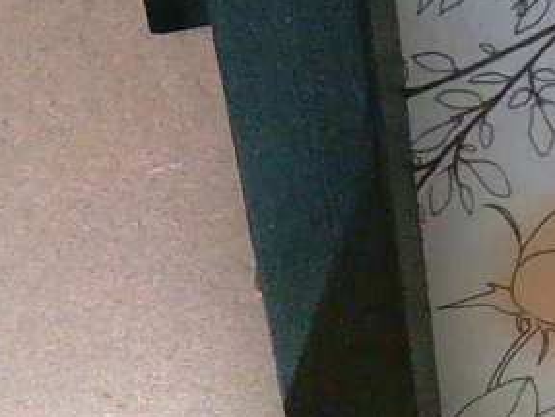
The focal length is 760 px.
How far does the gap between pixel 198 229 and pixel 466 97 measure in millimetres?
38

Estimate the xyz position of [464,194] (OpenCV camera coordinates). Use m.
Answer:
(0.022, -0.002, 0.085)

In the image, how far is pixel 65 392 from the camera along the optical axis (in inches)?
4.51

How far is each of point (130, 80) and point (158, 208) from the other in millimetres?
16

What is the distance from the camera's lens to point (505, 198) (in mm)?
84

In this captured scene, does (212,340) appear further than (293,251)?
Yes

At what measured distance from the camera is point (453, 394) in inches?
3.73

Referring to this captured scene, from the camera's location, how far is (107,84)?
0.10m

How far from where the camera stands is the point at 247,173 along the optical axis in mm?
79

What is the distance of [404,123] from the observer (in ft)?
0.27

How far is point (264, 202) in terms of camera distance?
79 millimetres

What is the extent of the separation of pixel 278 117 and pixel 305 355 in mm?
27

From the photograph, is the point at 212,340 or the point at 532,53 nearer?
the point at 532,53

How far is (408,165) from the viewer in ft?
0.27

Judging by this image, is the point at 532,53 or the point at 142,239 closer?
the point at 532,53

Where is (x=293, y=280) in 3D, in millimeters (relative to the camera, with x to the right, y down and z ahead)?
(2, 8, 81)

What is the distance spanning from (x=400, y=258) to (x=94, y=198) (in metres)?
0.04

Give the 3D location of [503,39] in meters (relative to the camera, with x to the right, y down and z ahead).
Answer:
(0.024, -0.018, 0.078)

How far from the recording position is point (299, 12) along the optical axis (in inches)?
2.80

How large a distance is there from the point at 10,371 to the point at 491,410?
0.07 metres
